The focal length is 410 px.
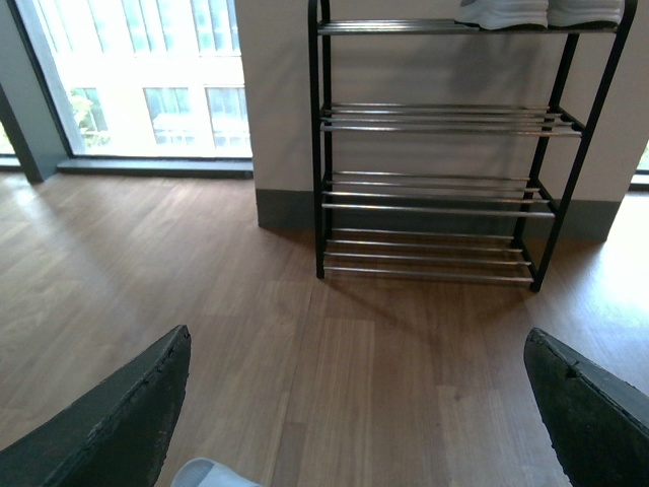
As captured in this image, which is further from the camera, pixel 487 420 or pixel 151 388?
pixel 487 420

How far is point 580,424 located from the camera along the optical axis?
0.079 meters

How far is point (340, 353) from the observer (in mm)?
758

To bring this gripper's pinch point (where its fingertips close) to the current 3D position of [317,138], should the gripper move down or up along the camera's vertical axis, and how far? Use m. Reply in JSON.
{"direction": "up", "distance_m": 0.237}

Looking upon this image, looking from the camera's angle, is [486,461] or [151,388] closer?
[151,388]

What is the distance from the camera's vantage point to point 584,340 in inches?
29.76

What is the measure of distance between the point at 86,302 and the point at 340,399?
2.030 feet

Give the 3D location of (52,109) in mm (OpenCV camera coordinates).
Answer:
(-1024, -524, 1503)

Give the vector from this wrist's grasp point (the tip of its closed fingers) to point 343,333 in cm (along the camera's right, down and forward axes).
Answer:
(2.9, 14.5, 69.8)

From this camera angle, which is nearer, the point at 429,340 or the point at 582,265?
the point at 429,340

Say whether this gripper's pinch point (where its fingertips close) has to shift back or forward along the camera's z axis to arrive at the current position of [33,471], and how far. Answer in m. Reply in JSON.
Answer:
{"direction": "back", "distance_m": 0.044}

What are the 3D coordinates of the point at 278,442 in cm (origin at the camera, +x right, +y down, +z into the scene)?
(-7.1, 29.9, 61.8)

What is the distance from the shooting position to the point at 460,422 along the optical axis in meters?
0.636

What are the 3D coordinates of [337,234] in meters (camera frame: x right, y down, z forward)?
(0.034, -0.038, 1.117)

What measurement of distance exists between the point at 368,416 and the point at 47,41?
1661 mm

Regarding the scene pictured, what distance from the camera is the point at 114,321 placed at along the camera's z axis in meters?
0.849

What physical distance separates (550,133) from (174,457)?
863 mm

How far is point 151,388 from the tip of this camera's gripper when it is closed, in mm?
47

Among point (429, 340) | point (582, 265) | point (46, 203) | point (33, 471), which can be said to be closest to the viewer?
point (33, 471)

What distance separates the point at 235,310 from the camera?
856mm

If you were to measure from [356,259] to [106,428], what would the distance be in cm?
94.6

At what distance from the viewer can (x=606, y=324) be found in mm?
789

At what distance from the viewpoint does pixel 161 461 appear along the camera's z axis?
0.086 metres

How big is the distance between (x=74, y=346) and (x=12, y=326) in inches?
6.67

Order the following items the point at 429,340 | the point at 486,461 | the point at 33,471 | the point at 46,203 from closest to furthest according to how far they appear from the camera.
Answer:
the point at 33,471 < the point at 486,461 < the point at 429,340 < the point at 46,203

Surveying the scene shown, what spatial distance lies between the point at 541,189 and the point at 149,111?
1.371 meters

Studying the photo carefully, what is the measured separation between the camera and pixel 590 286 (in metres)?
0.888
